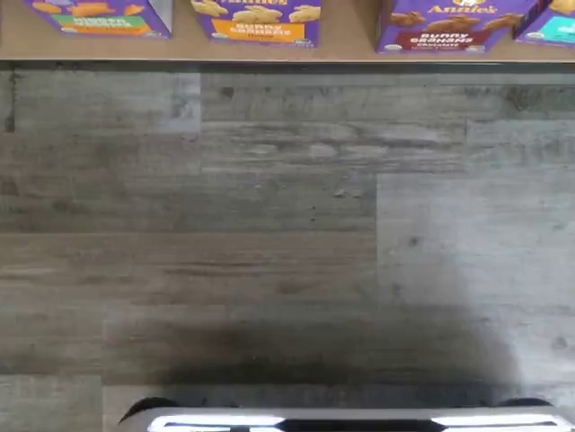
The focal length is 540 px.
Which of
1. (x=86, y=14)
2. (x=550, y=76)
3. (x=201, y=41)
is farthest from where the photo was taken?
(x=550, y=76)

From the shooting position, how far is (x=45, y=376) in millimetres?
768

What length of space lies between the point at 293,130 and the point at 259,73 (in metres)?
0.09

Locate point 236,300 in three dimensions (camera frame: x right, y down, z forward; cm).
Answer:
(-8.3, 10.5, 76.5)

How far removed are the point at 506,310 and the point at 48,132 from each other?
2.258 ft

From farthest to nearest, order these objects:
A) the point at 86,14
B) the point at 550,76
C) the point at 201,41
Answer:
the point at 550,76 > the point at 201,41 > the point at 86,14

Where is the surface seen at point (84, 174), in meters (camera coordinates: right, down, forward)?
(-0.298, -0.073, 0.768)

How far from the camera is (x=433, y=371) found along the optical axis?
2.503ft

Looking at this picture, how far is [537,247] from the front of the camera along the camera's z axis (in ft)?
2.50

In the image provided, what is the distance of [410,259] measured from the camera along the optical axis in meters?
0.76

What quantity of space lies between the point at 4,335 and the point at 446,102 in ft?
2.31

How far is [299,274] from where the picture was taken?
30.11 inches

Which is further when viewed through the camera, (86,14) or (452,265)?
(452,265)

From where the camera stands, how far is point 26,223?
2.522ft

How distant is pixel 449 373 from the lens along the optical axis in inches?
30.03

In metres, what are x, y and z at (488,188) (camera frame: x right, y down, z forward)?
(0.270, -0.052, 0.763)

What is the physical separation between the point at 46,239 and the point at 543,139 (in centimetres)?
71.1

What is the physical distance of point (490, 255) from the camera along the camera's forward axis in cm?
76.3

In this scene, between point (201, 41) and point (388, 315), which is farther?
point (388, 315)

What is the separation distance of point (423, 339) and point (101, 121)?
54.7 centimetres

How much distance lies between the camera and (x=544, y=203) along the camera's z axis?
76.2 centimetres

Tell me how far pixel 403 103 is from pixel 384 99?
1.11 inches
